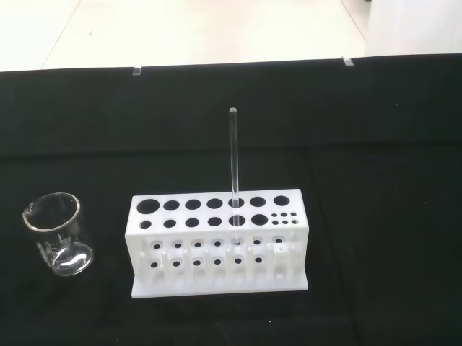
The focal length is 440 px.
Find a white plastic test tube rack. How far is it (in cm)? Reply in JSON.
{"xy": [188, 250], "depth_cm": 56.7}
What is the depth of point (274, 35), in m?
2.55
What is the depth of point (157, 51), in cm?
243.9
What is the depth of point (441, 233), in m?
0.65
